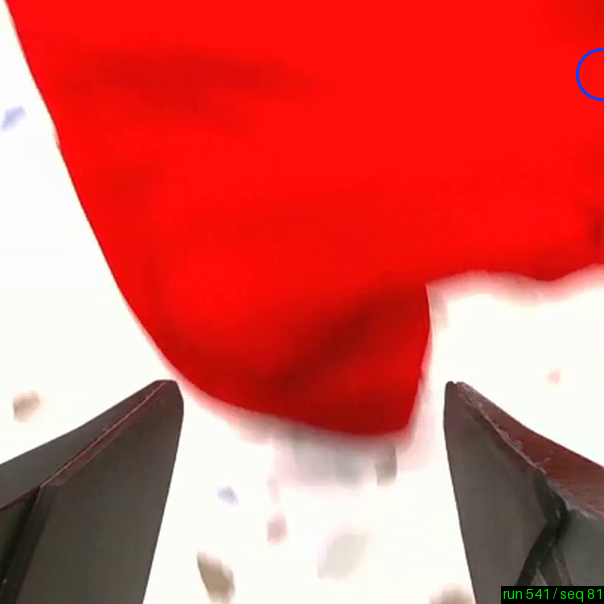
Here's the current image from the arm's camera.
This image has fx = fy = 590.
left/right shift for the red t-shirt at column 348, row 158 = right 11 millimetres
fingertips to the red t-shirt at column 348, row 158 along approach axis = 84 millimetres
